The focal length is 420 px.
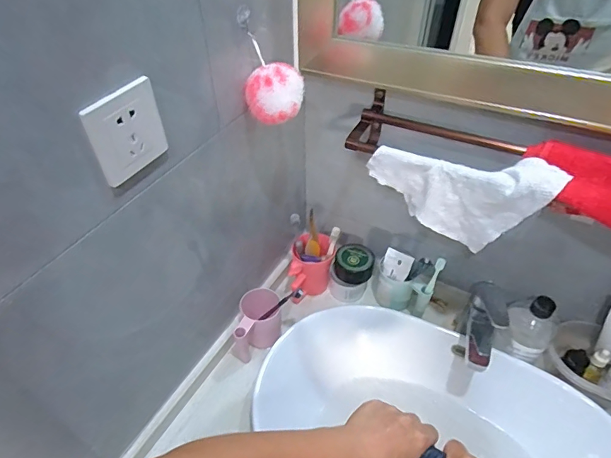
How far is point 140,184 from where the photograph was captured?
47.0 cm

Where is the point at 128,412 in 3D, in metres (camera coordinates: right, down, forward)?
(-0.262, 0.272, 0.582)

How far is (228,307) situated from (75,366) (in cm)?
32.7

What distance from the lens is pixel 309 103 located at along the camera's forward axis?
75.5 cm

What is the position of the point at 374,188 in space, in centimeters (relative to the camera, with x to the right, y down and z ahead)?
(12.7, -7.7, 81.5)

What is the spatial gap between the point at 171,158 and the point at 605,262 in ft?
2.22

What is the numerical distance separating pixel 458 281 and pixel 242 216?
1.403 feet

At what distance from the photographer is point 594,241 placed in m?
0.69

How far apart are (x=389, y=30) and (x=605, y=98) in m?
0.53

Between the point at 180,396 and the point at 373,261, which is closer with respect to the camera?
the point at 180,396

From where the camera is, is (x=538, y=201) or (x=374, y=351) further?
(x=374, y=351)

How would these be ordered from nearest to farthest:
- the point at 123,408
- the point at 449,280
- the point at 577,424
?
the point at 123,408 < the point at 577,424 < the point at 449,280

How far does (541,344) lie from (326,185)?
472 mm

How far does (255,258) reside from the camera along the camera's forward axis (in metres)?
0.80

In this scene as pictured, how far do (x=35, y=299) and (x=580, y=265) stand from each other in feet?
2.56

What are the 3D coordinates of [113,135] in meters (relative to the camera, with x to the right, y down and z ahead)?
(-0.194, -0.093, 0.403)

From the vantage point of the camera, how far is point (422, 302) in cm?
80.5

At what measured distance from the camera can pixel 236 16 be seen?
0.53 meters

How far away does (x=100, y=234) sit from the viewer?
0.44 m

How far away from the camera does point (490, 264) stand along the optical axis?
771 millimetres

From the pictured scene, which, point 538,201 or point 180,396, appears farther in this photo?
point 180,396

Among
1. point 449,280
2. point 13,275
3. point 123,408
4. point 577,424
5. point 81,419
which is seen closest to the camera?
point 13,275

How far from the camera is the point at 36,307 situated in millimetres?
395
